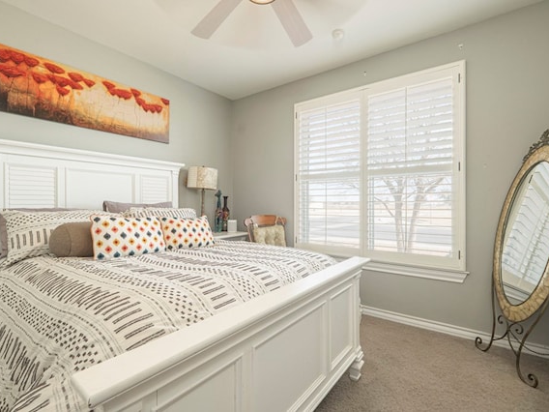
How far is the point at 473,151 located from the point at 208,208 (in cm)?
296

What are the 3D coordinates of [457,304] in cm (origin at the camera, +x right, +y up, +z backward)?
(160, -86, -258)

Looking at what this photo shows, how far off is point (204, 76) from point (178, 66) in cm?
35

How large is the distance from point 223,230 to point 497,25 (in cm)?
337

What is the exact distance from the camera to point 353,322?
1900 mm

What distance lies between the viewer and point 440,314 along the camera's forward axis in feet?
8.75

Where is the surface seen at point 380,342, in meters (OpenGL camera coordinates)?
(0.88, -1.14, -2.43)

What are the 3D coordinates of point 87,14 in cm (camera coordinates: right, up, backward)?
(-153, 156, -232)

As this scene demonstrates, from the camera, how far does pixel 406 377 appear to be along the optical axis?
1.94 m

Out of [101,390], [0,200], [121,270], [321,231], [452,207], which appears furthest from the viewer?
[321,231]

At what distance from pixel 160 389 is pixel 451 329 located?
2.69 m

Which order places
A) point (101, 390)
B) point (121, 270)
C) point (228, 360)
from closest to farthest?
point (101, 390) → point (228, 360) → point (121, 270)

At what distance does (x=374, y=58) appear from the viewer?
3.01m

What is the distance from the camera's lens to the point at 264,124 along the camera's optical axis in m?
3.86

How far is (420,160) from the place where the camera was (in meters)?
2.73

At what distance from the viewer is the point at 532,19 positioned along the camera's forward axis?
2290 mm

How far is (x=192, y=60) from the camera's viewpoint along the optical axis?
3.05 m

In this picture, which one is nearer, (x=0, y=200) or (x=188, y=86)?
(x=0, y=200)

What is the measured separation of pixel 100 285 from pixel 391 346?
7.25 feet

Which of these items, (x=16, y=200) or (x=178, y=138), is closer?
(x=16, y=200)

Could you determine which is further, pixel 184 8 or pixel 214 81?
pixel 214 81

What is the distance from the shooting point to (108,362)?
69 centimetres

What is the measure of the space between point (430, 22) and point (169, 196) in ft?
9.84
